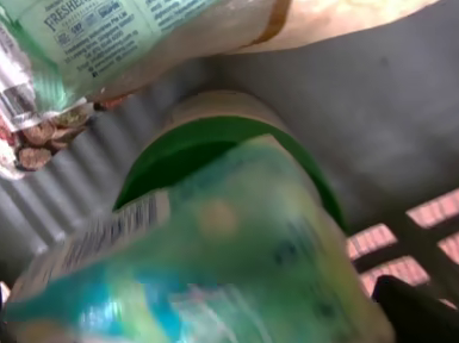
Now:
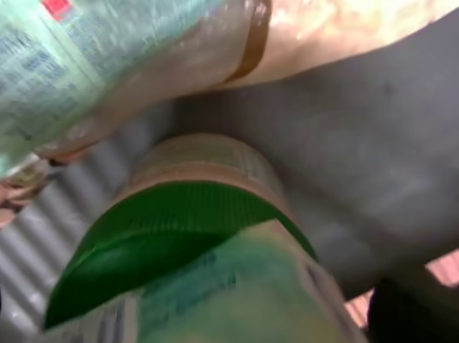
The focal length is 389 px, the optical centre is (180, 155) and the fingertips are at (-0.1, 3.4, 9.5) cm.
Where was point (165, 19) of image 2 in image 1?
out of view
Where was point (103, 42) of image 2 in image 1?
out of view
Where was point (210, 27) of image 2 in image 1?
out of view
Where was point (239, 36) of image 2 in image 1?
[265, 6]
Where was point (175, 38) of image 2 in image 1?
[221, 1]
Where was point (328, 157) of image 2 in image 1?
[330, 119]
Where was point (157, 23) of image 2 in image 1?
out of view
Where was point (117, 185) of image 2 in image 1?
[144, 136]
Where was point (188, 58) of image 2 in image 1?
[223, 21]
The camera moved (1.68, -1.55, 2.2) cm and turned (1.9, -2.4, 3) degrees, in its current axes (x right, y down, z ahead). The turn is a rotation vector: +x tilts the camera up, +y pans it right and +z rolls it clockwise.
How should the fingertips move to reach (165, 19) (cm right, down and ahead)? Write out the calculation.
Match in image 1: out of view, so can't triangulate
Depth ≈ 9.8 cm
Right of the camera = (x - centre x) * depth / focal length = (165 - 180) * 9.8 / 389 = -0.4 cm
Down from the camera = (y - centre y) * depth / focal length = (19 - 155) * 9.8 / 389 = -3.4 cm
Offset = (right, down, depth) - fingertips = (-0.4, -3.4, 9.8) - (-0.1, 3.4, 9.5) = (-0.3, -6.8, 0.3) cm
Is that point where the fingertips would close? no
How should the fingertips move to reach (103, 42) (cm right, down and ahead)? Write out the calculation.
Match in image 1: out of view, so can't triangulate
Depth ≈ 9.6 cm
Right of the camera = (x - centre x) * depth / focal length = (103 - 180) * 9.6 / 389 = -1.9 cm
Down from the camera = (y - centre y) * depth / focal length = (42 - 155) * 9.6 / 389 = -2.8 cm
Offset = (right, down, depth) - fingertips = (-1.9, -2.8, 9.6) - (-0.1, 3.4, 9.5) = (-1.8, -6.2, 0.1) cm
Is that point where the fingertips would close? no
